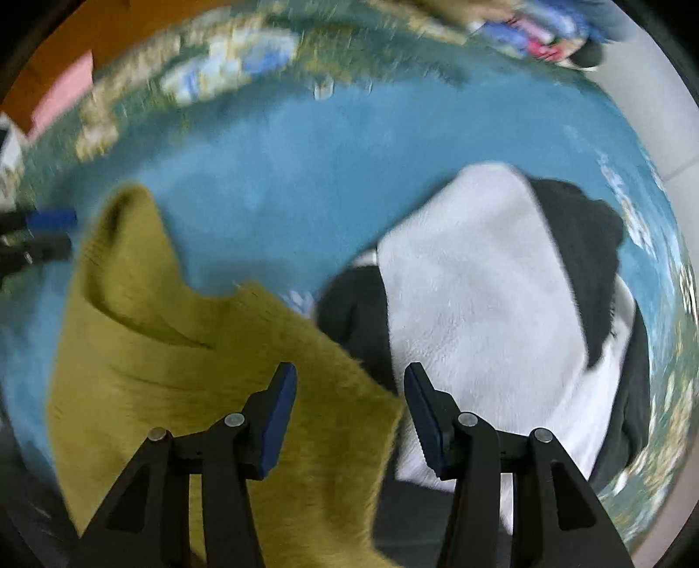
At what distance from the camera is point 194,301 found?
17.0 centimetres

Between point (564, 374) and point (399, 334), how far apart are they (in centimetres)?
9.8

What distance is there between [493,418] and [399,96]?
31.0cm

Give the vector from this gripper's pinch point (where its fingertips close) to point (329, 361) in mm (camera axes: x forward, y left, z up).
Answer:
(19, 12, 2)

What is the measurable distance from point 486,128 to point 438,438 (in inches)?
12.52

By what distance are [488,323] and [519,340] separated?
0.019 meters

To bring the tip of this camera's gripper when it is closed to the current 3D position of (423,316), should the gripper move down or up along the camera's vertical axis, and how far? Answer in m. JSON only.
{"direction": "up", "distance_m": 0.027}

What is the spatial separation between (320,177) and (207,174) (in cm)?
10.6

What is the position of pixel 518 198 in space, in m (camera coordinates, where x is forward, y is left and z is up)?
(0.151, -0.119, 0.072)

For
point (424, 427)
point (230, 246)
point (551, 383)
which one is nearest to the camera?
point (424, 427)

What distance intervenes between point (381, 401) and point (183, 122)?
33.5cm

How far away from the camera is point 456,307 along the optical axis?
0.456 ft

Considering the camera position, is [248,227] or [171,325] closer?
[171,325]

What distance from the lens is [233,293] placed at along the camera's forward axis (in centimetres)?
18.5

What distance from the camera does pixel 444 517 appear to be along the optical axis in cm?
10.3

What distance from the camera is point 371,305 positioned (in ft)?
0.525

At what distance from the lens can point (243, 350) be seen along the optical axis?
0.158 metres

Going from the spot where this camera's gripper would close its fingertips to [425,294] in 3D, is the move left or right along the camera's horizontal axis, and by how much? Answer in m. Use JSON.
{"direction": "right", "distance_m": 0.043}

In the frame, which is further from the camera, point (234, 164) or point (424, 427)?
point (234, 164)

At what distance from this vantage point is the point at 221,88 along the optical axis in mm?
220

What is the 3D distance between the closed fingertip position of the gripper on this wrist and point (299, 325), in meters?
0.047

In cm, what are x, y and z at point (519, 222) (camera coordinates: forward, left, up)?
(14.4, -11.1, 5.1)

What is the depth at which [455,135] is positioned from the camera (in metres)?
0.224

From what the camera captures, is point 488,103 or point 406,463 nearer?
point 406,463

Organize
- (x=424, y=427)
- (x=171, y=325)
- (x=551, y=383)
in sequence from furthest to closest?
(x=171, y=325) → (x=551, y=383) → (x=424, y=427)

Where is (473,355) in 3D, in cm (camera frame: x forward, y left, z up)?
(12.5, -6.4, -2.9)

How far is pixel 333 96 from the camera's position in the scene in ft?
0.733
